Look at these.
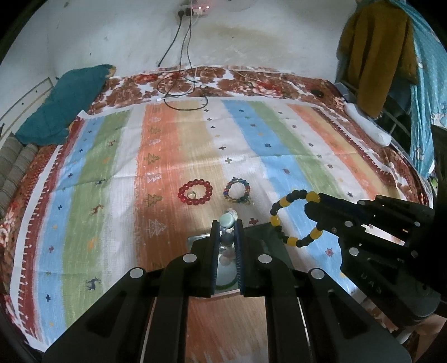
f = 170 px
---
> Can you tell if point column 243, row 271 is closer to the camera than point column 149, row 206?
yes
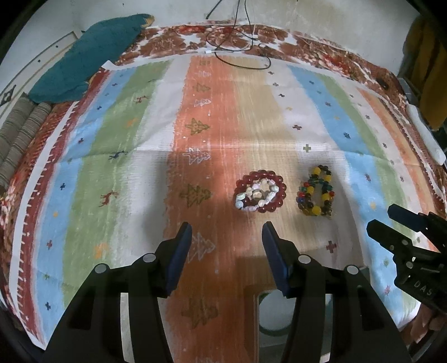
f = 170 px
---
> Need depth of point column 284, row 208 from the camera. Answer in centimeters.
23.1 cm
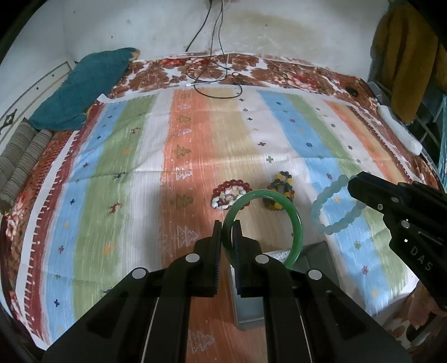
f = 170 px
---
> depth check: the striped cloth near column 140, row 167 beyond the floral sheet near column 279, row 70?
no
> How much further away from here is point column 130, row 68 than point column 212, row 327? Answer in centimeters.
47.6 cm
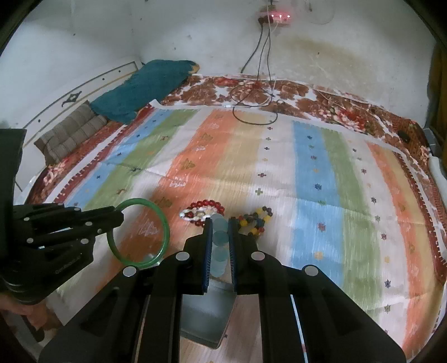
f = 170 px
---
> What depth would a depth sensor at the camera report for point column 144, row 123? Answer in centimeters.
63.5 cm
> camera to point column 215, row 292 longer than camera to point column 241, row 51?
no
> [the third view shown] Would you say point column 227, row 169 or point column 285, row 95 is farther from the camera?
point column 285, row 95
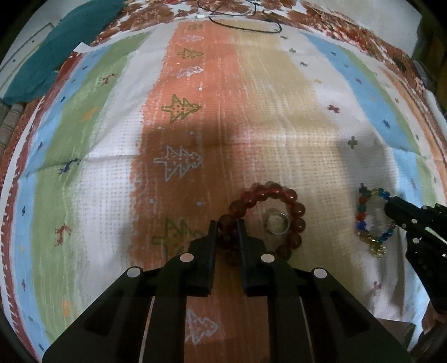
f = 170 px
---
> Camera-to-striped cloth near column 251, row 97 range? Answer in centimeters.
17.6 cm
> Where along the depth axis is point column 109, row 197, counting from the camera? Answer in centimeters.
12.6 cm
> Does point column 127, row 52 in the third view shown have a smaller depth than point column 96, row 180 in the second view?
no
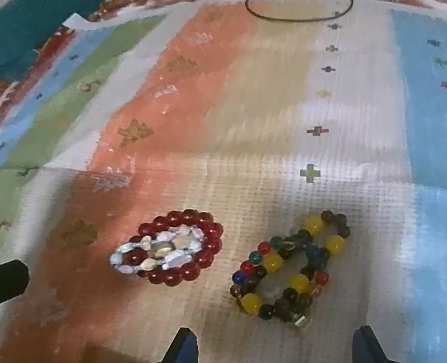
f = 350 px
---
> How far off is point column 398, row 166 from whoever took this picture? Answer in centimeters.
25.7 cm
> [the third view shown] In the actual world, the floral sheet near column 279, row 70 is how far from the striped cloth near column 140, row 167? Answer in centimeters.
83.0 cm
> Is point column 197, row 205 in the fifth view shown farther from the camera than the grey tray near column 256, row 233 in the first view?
no
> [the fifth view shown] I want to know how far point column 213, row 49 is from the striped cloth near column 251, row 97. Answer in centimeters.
13.5 cm
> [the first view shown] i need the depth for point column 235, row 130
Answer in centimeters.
53.1 cm
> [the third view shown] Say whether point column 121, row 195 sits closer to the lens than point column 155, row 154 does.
yes
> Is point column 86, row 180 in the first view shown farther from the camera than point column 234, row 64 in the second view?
no
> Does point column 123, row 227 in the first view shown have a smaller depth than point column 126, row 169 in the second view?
no
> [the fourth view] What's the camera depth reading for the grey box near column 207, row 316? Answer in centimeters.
20.0 cm
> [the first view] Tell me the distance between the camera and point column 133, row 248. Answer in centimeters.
25.5 cm
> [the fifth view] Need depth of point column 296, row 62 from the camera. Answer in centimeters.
21.7 cm
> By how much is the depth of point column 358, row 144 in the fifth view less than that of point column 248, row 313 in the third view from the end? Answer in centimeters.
4.4 cm
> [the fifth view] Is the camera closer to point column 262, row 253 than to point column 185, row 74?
yes
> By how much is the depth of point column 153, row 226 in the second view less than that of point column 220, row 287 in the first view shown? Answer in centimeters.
3.5 cm
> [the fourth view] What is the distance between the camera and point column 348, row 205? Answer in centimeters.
32.4 cm
